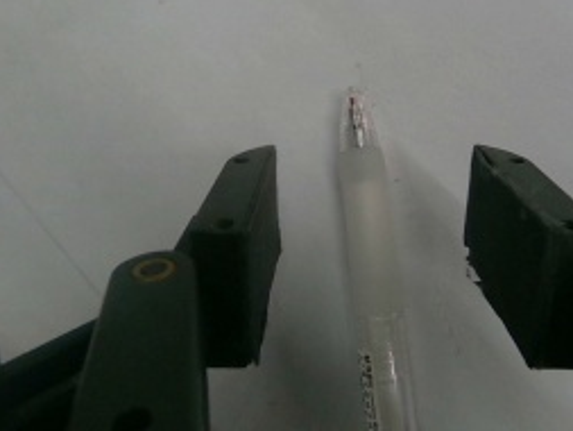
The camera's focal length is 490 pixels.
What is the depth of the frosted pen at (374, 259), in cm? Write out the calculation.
True size ~ 1.2 cm
Edge pixels: (346, 263), (396, 257)
Size in pixels = sqrt((396 - 346)**2 + (263 - 257)**2) = 50 px
Depth = focal length * true size / size in pixels = 490 * 1.2 / 50 = 11.8 cm
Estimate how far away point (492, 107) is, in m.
0.13
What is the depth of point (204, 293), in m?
0.07
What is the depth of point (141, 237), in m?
0.12
